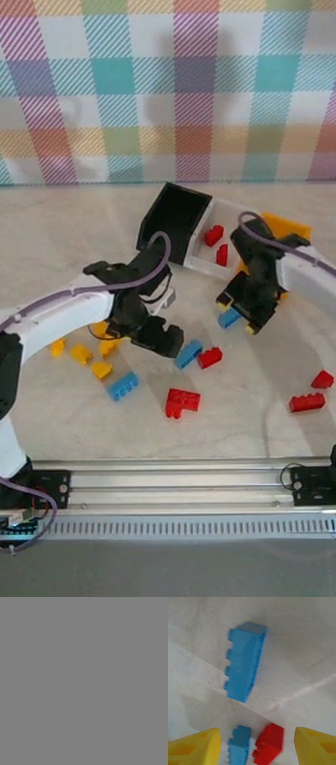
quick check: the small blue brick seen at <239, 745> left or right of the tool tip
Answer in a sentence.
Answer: To bring the tool in line with the small blue brick seen at <239, 745>, nudge it left.
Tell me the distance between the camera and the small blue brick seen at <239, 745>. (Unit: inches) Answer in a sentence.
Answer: The z-distance from the camera to the small blue brick seen at <239, 745> is 6.6 inches.
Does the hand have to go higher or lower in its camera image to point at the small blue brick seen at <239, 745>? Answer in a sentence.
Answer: To aim directly at the small blue brick seen at <239, 745>, the end effector must shift, in its own camera frame, down.
